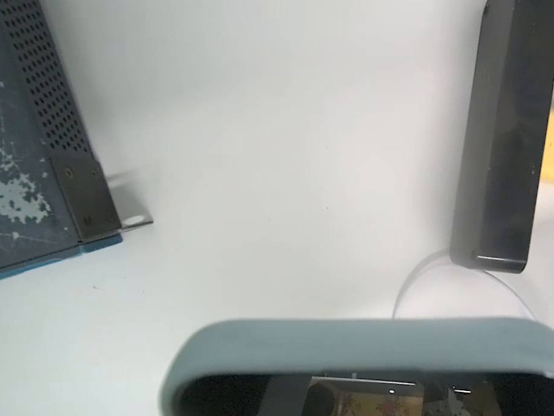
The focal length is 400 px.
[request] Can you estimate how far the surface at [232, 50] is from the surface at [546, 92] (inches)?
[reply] 7.3 in
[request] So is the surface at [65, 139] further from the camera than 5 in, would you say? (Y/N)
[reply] Y
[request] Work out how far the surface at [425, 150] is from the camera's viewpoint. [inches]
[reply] 9.9 in
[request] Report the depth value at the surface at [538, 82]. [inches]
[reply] 7.7 in
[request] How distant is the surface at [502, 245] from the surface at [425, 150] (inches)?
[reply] 3.1 in
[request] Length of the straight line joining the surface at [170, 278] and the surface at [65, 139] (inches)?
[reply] 3.5 in
